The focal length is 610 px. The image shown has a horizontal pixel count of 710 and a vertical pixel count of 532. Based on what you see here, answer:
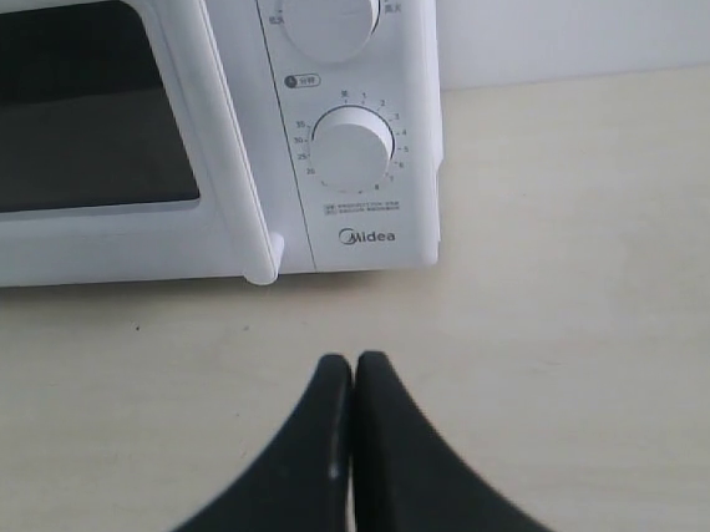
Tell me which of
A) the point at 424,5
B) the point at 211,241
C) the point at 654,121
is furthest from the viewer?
the point at 654,121

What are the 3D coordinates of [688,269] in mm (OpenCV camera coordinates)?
(210, 2, 391)

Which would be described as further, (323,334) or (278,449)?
(323,334)

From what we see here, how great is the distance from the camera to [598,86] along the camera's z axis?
620 millimetres

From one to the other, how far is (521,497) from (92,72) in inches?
11.85

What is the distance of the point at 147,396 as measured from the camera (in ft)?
1.218

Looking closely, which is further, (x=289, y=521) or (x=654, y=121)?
(x=654, y=121)

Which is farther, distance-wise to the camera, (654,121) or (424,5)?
(654,121)

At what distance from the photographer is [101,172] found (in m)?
0.370

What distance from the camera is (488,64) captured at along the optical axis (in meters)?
0.638

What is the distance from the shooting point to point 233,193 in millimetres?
339

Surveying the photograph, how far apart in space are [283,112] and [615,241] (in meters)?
0.245

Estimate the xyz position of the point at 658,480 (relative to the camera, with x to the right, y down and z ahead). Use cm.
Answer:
(13.7, 9.6, 28.5)

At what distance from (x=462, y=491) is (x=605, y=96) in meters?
0.608

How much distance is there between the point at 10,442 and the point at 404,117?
0.946 feet

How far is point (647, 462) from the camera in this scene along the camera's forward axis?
293mm

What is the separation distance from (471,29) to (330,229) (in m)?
0.345

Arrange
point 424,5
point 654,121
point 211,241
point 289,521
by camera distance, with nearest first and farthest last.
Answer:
point 289,521, point 424,5, point 211,241, point 654,121

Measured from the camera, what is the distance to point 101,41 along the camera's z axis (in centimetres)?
31.0

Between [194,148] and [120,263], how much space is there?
0.120 metres

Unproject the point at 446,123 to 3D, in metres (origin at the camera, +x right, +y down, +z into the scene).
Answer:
(0.091, -0.141, 0.602)

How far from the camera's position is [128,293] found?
0.455 m

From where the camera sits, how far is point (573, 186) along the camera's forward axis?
48.3 cm
